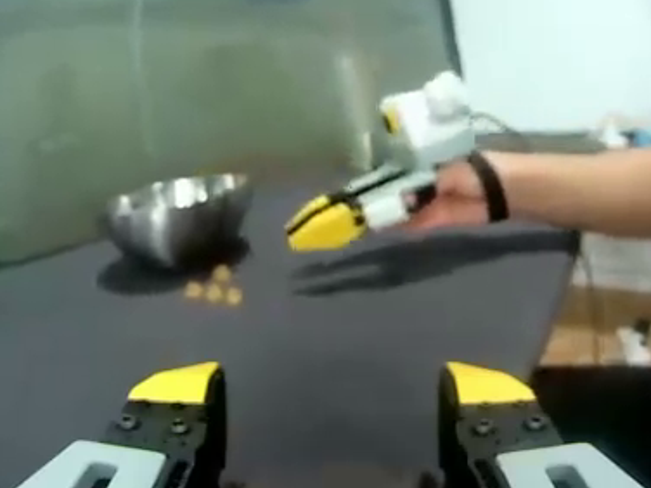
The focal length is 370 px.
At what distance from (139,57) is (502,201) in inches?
27.94

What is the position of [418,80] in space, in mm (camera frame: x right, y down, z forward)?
(363, -631, 1297)

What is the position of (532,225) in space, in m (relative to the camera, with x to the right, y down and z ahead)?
(0.252, -0.016, 0.398)

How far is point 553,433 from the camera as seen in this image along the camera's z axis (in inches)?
2.51

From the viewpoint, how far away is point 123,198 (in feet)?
1.431

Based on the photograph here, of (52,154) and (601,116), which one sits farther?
(601,116)

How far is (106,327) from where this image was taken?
0.953 feet

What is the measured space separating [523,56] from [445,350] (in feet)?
5.301

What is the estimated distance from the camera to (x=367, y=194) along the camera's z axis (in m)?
0.316

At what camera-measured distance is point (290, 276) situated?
1.217ft

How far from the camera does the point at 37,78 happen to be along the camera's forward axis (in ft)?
1.545

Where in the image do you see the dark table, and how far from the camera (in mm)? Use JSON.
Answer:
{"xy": [340, 327], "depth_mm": 270}

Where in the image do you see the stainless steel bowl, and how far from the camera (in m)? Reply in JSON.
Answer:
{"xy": [179, 215], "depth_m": 0.344}

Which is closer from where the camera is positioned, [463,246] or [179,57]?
[463,246]

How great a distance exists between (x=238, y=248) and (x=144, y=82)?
0.448m

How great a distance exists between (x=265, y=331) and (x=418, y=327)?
0.373 feet

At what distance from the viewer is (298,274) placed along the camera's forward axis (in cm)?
37.2

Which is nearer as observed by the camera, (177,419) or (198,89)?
(177,419)

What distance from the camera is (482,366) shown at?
0.201 metres
